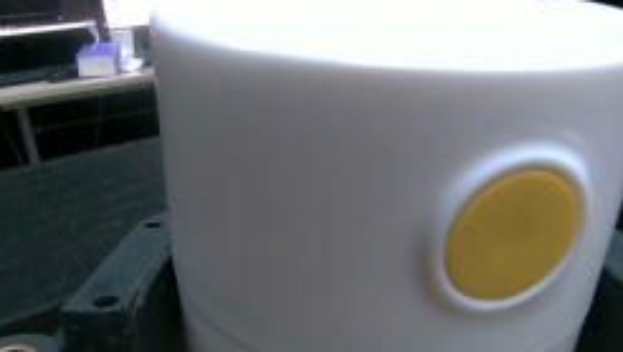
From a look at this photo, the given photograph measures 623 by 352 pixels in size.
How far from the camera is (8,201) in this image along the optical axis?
0.954 ft

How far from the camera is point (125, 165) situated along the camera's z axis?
34.0 cm

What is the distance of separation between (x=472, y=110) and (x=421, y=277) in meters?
0.017

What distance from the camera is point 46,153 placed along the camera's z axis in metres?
1.835

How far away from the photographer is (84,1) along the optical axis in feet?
5.833

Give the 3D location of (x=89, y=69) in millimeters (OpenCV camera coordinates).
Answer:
(-590, -281, 1485)

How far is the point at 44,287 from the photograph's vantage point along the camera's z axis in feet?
0.656

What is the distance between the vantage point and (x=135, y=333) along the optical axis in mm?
67

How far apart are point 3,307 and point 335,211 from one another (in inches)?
7.11

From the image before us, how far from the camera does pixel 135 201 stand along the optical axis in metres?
0.278

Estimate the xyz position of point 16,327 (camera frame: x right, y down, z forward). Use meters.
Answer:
(-0.098, 0.050, 0.178)

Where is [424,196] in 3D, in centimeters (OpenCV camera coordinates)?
(1.0, 0.2, 4.8)

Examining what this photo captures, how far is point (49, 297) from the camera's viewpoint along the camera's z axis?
0.629 ft

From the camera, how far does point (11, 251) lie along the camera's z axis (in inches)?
9.08
